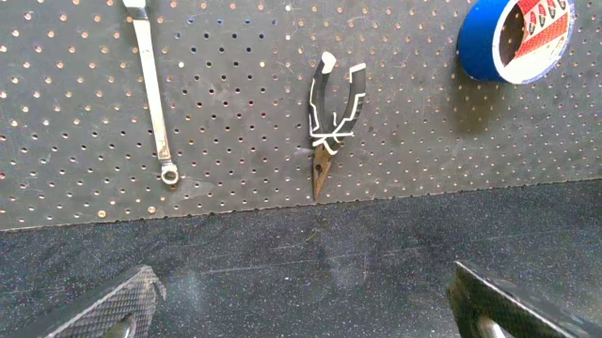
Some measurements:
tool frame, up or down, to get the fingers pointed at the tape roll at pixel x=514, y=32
up
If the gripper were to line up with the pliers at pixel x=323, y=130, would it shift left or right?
right
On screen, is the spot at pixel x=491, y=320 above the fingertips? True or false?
false
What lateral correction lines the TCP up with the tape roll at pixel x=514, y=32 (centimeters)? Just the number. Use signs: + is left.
-22.4
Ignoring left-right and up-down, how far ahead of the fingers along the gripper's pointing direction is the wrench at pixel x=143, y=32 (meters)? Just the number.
0.215
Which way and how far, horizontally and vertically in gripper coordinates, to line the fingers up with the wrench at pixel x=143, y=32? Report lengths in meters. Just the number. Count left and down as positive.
0.148, -0.064
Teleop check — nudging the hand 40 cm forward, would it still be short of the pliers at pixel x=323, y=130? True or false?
false
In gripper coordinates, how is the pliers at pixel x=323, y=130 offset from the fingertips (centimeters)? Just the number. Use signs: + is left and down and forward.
-1.5, 3.9, 25.7
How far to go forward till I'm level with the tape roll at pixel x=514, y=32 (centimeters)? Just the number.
31.3
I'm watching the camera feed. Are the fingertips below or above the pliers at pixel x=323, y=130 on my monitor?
below
